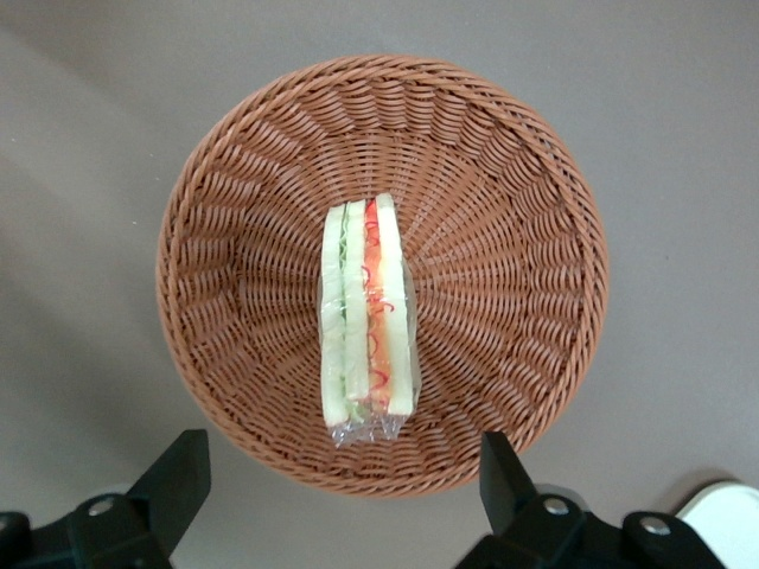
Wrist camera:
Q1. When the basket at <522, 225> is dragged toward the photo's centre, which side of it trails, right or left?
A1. right

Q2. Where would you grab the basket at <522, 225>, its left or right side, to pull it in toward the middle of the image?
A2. left

